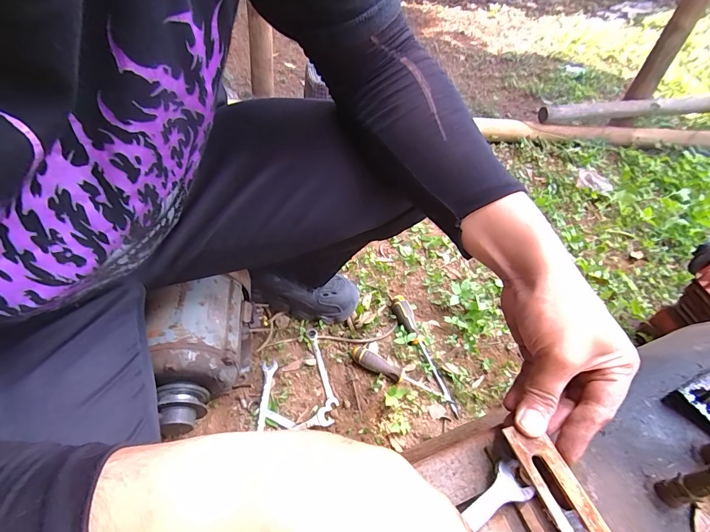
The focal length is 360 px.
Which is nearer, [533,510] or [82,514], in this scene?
[82,514]

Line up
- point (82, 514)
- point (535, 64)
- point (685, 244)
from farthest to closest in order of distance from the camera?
point (535, 64)
point (685, 244)
point (82, 514)

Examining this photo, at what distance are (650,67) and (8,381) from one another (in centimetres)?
156.4

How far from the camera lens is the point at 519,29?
210.3cm

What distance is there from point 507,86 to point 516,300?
5.457ft

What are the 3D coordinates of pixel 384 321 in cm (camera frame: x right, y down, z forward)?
(5.9, 11.1, 71.3)

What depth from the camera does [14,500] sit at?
0.13 metres

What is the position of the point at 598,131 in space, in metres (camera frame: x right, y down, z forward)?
(0.841, -0.466, 1.228)

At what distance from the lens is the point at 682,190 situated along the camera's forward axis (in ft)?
3.36

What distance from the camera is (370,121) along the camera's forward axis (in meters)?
0.33

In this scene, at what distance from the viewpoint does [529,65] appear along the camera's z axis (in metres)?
1.72

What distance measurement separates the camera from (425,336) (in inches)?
27.12

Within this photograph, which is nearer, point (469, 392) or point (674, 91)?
point (469, 392)

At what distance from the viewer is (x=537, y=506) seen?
24.2cm

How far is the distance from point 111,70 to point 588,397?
1.200 ft

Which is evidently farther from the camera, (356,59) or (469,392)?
(469,392)

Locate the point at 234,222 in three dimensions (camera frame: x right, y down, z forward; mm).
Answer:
(-139, -50, 410)

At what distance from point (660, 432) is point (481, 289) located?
1.586 feet

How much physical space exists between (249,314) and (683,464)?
1.741 ft

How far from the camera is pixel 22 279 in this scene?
221 mm

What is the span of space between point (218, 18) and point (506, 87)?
1.68 meters

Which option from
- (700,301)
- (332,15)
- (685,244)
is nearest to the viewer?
(332,15)

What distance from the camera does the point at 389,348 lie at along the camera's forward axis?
0.68m
